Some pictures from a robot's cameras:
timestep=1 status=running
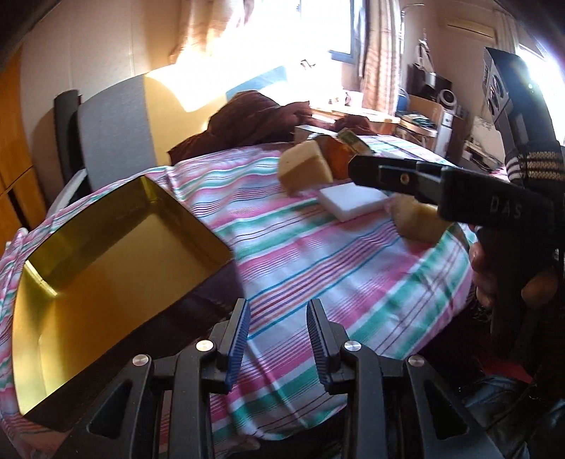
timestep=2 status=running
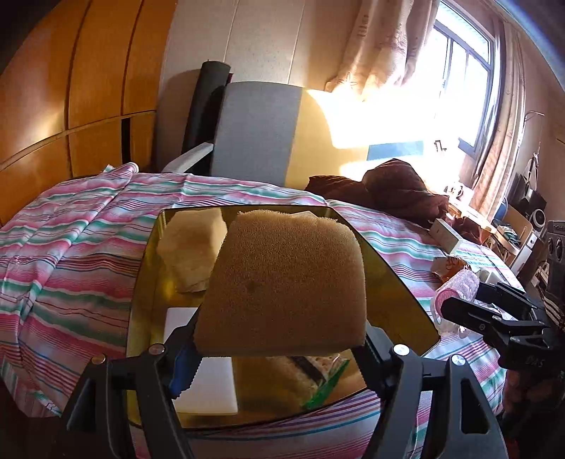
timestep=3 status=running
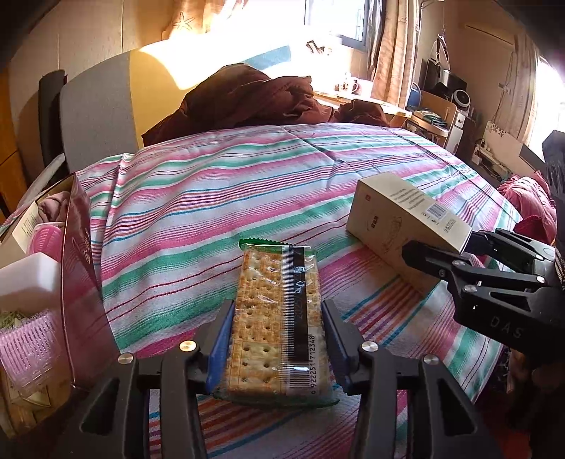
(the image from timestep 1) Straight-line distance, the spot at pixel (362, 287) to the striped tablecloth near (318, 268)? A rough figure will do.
0.05 m

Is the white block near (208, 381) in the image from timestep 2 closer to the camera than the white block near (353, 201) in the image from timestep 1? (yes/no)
Yes

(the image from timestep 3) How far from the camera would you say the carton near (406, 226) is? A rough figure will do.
0.13 m

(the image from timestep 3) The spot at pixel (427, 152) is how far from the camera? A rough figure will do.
0.41 m

